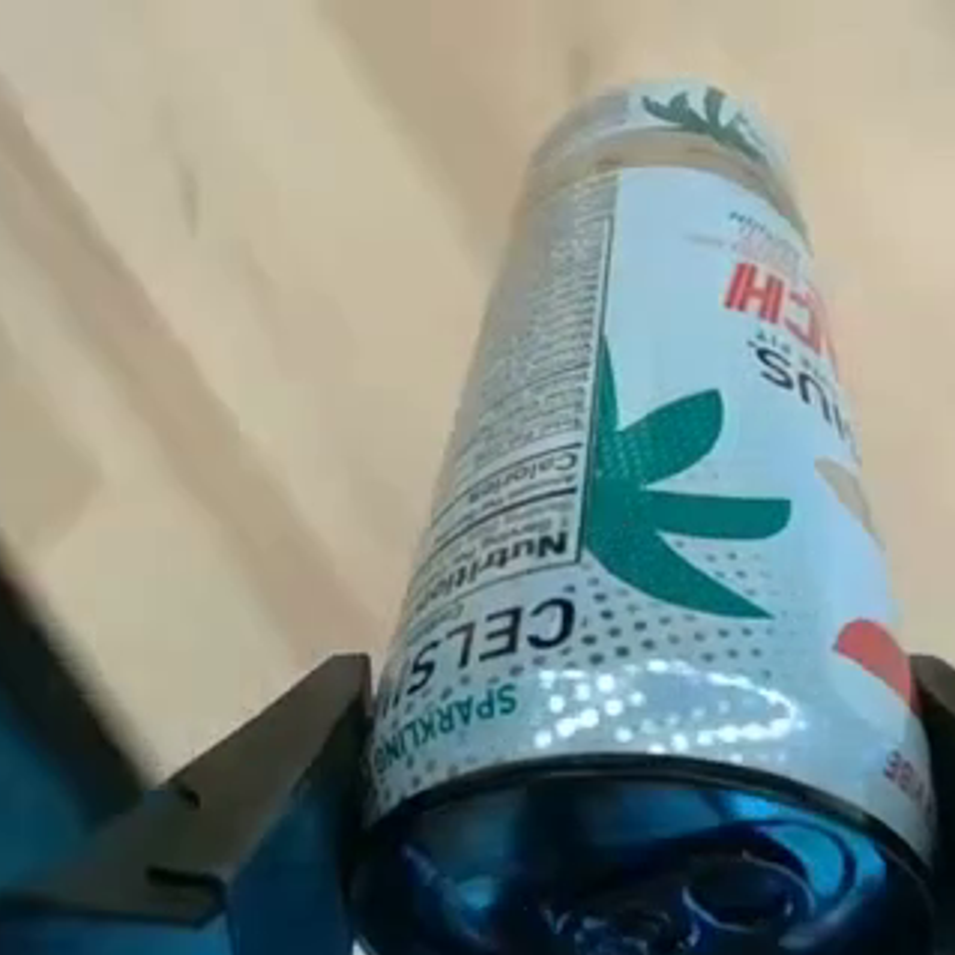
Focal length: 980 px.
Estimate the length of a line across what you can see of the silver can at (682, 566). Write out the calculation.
Real size ≈ 4.7 cm
Endpoints: (416, 560), (883, 572)
Size in pixels = sqrt((883 - 416)^2 + (572 - 560)^2) = 467 px
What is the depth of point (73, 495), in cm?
32.0
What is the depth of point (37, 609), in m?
0.330
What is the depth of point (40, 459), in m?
0.320
